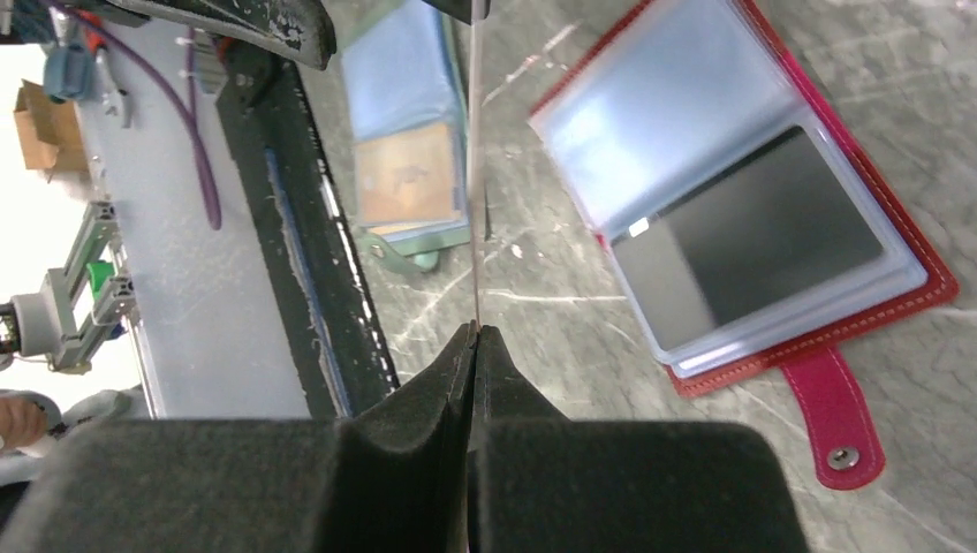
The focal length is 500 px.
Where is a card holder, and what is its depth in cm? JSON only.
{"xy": [774, 258], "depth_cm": 18.2}
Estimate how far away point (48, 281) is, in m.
0.854
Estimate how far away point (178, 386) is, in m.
0.627
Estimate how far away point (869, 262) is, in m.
0.165
